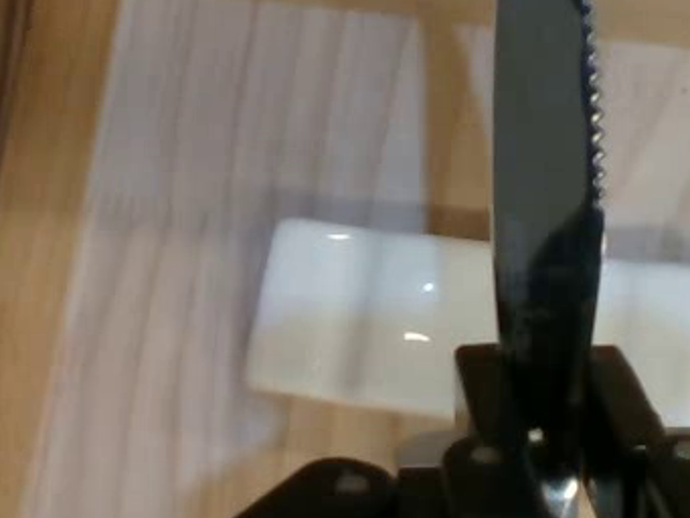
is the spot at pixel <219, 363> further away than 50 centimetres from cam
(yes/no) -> No.
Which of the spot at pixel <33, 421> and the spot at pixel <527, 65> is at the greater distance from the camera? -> The spot at pixel <33, 421>.
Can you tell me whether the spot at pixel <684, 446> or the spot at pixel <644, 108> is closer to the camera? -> The spot at pixel <684, 446>.
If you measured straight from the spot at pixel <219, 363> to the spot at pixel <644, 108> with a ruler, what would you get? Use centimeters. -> 12.6 centimetres.
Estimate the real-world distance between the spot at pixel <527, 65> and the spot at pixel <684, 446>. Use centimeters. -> 5.2 centimetres.
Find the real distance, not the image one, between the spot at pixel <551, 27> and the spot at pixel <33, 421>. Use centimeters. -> 21.9 centimetres.
